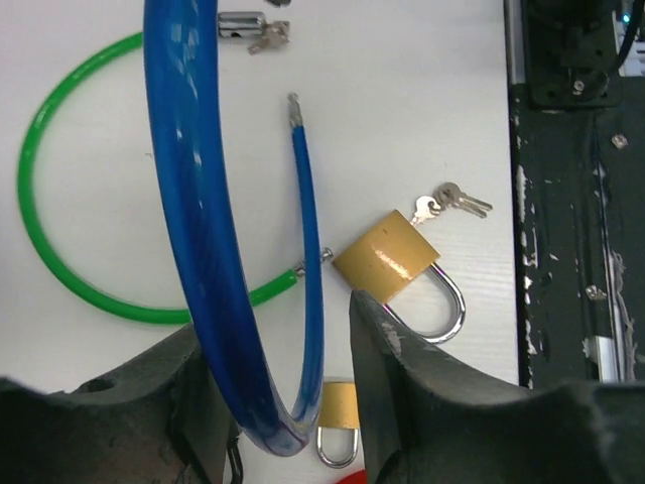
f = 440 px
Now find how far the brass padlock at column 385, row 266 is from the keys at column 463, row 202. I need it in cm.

Around 8.7 cm.

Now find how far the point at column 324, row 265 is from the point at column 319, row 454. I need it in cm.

Around 13.8 cm.

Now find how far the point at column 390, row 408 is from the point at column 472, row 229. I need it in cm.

Around 29.2 cm.

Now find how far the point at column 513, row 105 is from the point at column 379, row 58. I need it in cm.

Around 12.3 cm.

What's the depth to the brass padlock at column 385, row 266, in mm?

Around 328 mm.

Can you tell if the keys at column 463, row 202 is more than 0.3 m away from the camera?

Yes.

